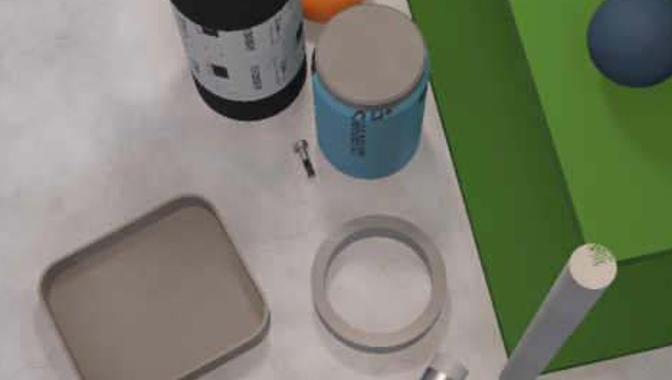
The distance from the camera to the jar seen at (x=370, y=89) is seventy-eight centimetres.
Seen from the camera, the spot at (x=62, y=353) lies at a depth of eighty-seven centimetres.
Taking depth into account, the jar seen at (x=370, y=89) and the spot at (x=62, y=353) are thirty centimetres apart.
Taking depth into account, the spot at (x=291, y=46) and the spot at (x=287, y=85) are five centimetres apart.
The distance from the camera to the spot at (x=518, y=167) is ninety centimetres.
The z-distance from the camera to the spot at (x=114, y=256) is eighty-nine centimetres.
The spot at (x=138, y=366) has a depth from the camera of eighty-seven centimetres.
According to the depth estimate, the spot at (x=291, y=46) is eighty-five centimetres from the camera.
